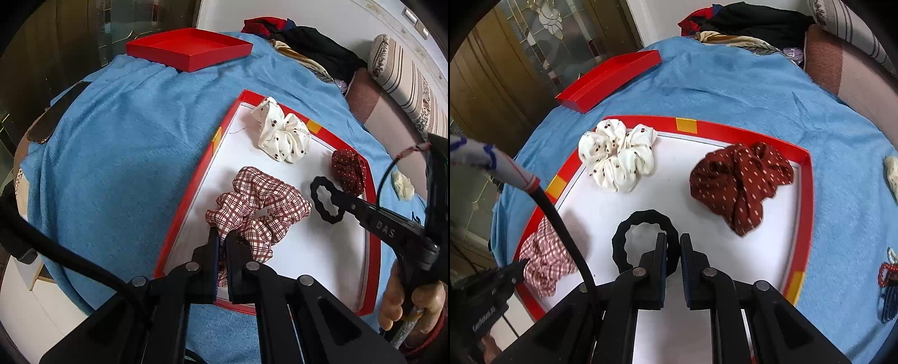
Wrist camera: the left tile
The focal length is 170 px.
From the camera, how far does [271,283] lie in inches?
2.40

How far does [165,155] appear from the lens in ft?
0.555

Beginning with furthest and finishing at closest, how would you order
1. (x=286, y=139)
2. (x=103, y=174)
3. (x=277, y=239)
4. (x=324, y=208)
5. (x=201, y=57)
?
(x=201, y=57)
(x=286, y=139)
(x=324, y=208)
(x=103, y=174)
(x=277, y=239)

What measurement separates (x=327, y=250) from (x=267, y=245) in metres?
0.104

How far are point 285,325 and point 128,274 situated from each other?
0.420 ft

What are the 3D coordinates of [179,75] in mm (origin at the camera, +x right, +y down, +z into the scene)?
(-77, -195, 248)

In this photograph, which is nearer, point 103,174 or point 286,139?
point 103,174

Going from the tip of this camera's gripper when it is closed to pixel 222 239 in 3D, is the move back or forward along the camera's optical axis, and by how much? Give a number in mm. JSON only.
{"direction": "back", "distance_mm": 24}

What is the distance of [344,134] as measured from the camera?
30.5 centimetres

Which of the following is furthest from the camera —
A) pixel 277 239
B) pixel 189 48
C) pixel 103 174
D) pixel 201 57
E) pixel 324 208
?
pixel 189 48

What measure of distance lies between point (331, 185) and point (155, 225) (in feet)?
0.643

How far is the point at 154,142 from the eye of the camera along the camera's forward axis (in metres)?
0.174

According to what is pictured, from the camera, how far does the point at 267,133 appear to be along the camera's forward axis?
0.181m

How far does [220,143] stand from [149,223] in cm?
11.2

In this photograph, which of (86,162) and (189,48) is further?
(189,48)

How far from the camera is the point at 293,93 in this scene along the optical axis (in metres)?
0.319

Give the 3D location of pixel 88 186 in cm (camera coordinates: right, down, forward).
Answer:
(-13.7, -0.1, 13.7)

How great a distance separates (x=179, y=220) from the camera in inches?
4.93

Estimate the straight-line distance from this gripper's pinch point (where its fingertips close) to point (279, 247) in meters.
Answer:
0.061

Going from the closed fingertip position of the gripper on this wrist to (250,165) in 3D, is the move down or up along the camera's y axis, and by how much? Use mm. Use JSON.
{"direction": "up", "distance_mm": 59}

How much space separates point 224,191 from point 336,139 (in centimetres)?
22.0

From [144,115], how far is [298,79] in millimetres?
412

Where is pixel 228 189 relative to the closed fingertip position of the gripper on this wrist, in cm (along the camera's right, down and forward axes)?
(0.5, -3.2, 3.6)

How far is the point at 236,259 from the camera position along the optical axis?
8.0cm

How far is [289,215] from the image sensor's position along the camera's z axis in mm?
121

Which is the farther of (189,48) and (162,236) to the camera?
(189,48)

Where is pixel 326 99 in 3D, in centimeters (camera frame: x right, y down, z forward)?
(28.9, -24.3, 36.6)
